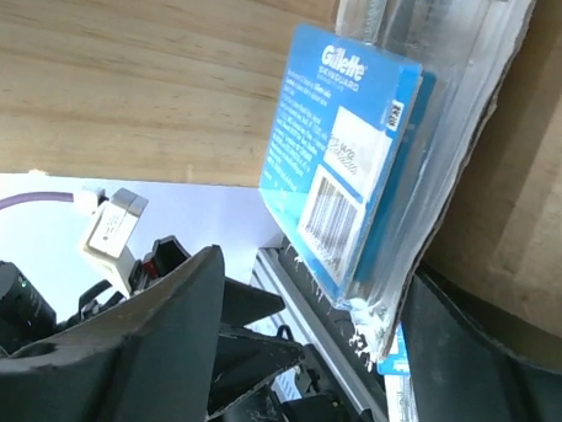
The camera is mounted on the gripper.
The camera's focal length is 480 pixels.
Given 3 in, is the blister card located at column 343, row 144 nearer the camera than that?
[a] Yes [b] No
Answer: b
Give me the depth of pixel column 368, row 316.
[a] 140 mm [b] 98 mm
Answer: a
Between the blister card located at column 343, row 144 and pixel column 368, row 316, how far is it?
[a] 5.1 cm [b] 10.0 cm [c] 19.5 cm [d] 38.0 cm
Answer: a
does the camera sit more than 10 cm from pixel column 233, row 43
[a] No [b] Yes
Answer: b
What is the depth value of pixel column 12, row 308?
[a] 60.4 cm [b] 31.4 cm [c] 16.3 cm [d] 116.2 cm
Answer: b
